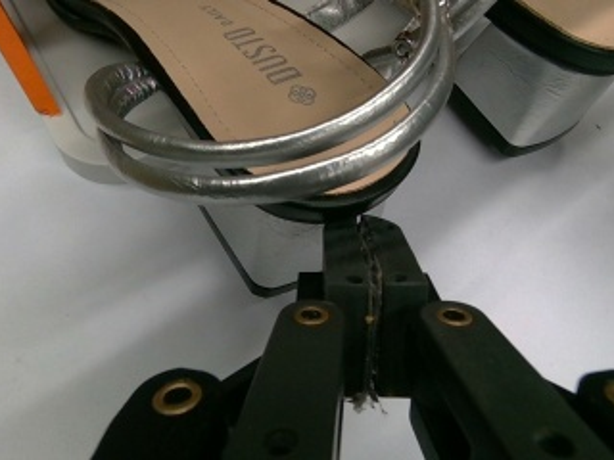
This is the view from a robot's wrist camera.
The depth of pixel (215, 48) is 3.9in.
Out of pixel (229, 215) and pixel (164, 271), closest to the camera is pixel (229, 215).
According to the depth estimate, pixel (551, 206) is 7.0in from the camera.
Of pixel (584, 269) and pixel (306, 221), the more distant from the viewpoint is pixel (584, 269).
